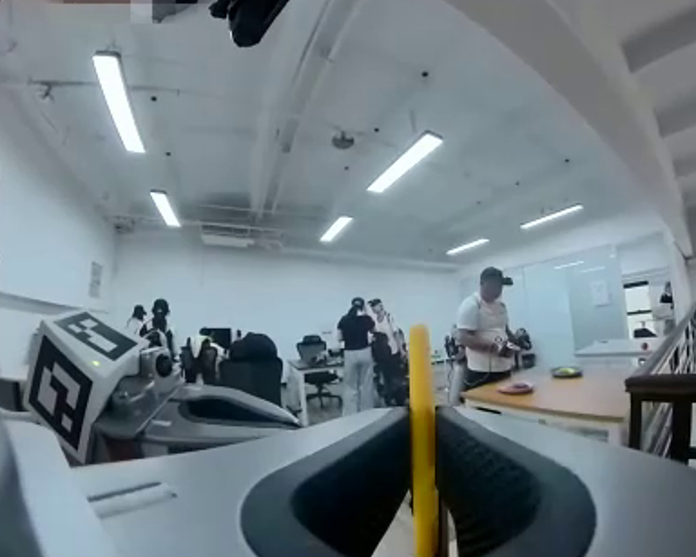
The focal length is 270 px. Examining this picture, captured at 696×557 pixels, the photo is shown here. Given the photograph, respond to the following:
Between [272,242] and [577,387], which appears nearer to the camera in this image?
[577,387]

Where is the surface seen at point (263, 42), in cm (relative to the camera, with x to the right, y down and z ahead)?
(-82.9, -194.7, 194.5)

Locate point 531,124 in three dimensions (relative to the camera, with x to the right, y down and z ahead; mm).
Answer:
(2289, -2057, 2740)

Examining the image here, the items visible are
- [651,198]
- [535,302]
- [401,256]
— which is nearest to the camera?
[651,198]

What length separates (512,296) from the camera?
544.1 cm

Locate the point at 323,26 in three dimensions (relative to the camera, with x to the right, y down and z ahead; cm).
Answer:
(-32.0, -199.7, 179.1)

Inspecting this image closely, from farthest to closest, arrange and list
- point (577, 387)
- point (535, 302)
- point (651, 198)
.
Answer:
point (535, 302), point (651, 198), point (577, 387)

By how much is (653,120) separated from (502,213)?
3.76 metres

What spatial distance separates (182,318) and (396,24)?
5.59 meters

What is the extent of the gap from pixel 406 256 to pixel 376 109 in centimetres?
390.5

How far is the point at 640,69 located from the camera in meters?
1.32

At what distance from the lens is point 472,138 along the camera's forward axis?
324.2 centimetres

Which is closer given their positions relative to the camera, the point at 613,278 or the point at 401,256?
the point at 613,278

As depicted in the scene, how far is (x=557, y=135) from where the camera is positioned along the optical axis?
2823 mm

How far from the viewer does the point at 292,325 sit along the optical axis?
18.586 ft

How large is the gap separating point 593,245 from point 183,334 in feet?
25.98

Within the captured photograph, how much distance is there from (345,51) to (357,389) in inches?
147.88

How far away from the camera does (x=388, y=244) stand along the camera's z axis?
6.29 meters

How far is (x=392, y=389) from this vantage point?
3258 mm

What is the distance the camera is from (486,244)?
239.32 inches

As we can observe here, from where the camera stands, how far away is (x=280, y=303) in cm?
566.8

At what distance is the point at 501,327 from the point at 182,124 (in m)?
3.98

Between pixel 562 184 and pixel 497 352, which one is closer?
pixel 497 352
